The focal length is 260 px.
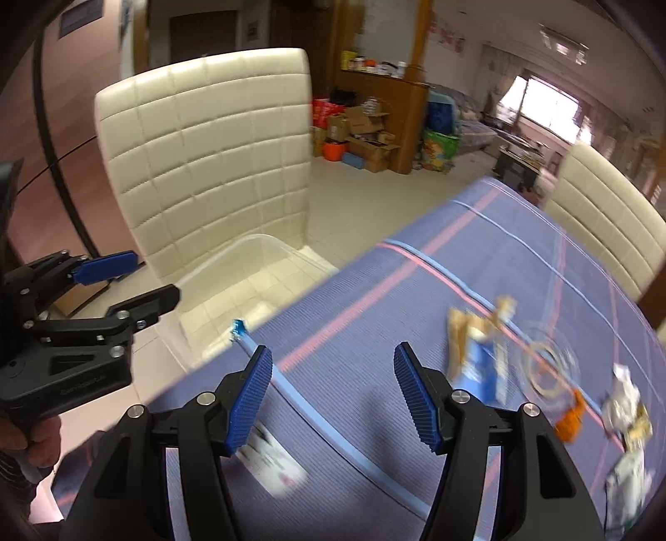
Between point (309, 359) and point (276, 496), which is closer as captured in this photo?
point (276, 496)

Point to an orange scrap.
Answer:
(572,415)

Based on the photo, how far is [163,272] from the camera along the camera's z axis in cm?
41.1

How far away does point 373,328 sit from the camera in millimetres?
183

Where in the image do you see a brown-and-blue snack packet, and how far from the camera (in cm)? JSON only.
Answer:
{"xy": [478, 353], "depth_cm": 16.7}

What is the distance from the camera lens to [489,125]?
3.752 meters

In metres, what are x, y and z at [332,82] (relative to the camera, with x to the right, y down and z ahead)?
(-0.004, -1.924, 1.898)

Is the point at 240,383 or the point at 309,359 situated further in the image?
the point at 309,359

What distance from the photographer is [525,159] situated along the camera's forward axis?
6.997ft

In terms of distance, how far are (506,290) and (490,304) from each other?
0.037 metres

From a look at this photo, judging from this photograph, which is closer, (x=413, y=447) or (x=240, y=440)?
(x=240, y=440)

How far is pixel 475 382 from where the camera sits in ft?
0.507

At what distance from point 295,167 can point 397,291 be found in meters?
0.391

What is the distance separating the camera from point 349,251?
1.382 metres

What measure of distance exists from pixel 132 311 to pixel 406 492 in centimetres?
18.6

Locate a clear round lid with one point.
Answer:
(549, 366)

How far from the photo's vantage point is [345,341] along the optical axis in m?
0.175

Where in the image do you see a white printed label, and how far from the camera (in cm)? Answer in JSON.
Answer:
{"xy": [274, 462], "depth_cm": 11.7}

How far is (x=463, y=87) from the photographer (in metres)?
3.291

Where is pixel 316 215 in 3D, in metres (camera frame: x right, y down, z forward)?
(-0.102, -0.426, 1.576)

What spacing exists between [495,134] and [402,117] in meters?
2.888
